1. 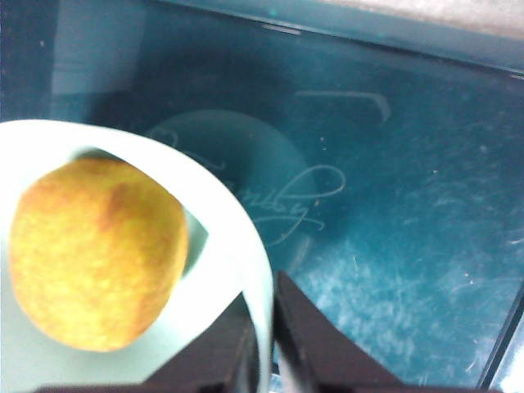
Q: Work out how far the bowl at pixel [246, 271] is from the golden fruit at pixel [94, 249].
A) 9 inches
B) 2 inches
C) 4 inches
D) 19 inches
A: B
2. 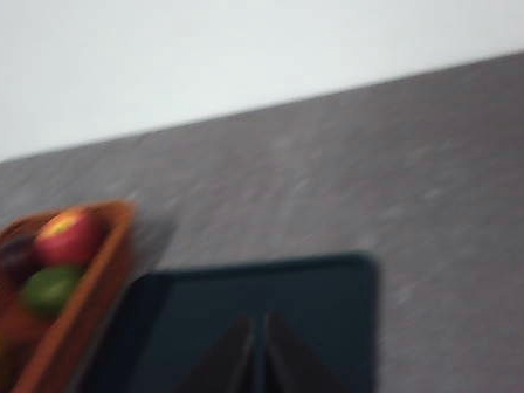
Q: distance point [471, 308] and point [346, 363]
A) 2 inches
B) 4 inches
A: B
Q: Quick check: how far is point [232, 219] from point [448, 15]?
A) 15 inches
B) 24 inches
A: A
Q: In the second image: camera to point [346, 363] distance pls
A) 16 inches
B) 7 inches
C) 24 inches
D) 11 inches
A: A
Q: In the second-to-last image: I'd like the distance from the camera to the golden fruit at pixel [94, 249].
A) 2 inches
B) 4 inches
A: B
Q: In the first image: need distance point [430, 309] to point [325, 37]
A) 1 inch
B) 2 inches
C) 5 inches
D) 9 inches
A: C
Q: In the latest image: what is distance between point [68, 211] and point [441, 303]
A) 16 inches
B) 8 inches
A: A
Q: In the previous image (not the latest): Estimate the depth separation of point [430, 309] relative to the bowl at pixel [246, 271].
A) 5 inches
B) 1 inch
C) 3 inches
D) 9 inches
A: C
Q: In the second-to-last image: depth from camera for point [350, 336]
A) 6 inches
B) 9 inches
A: A
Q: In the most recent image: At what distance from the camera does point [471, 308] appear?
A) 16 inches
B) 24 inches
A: A
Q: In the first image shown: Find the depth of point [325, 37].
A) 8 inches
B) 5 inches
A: B
